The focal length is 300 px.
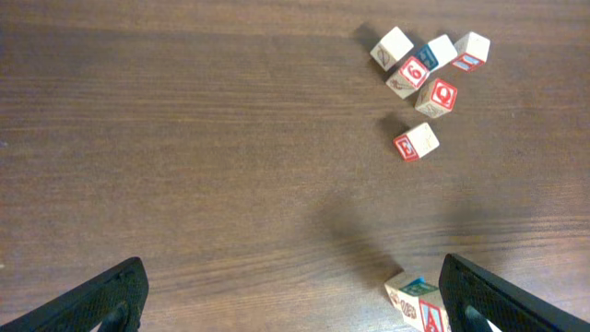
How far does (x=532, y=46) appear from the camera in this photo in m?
0.426

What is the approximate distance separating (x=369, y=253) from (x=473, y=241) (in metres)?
0.136

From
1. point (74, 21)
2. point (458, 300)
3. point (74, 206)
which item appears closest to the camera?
point (458, 300)

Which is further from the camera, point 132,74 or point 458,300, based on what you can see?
point 132,74

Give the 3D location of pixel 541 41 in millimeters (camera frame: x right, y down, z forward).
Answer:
(358, -183, 431)

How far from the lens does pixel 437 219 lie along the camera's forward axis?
1.146ft

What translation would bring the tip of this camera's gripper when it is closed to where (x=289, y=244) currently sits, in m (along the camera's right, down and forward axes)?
(-0.005, 0.047, 0.213)

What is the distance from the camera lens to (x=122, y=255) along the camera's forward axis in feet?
0.900

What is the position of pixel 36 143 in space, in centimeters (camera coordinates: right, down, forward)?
(-24.0, -2.2, 27.4)

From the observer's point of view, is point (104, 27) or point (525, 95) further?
point (525, 95)

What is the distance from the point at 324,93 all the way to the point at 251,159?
0.113m

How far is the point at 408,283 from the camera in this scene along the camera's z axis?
1.000 ft

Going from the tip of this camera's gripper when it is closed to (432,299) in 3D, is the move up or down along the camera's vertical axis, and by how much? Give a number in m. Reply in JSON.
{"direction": "down", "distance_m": 0.082}

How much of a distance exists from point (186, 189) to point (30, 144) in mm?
145

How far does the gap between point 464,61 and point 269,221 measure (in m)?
0.313

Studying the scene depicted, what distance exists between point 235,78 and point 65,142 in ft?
0.570

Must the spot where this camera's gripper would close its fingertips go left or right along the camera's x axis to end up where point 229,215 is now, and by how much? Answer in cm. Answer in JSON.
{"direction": "left", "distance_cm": 6.6}

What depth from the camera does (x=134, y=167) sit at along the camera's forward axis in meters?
0.288

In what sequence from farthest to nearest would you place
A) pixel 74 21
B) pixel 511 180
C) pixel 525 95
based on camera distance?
pixel 525 95 → pixel 511 180 → pixel 74 21

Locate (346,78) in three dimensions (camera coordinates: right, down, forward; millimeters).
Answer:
(59, -104, 352)

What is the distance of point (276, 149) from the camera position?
321mm

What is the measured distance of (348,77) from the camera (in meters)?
0.354

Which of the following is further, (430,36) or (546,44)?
(546,44)

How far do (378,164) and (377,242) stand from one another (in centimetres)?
8.7

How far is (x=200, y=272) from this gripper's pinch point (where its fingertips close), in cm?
22.2

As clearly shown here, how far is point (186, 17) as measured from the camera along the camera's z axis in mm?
324

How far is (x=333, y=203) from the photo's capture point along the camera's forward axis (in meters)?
0.325
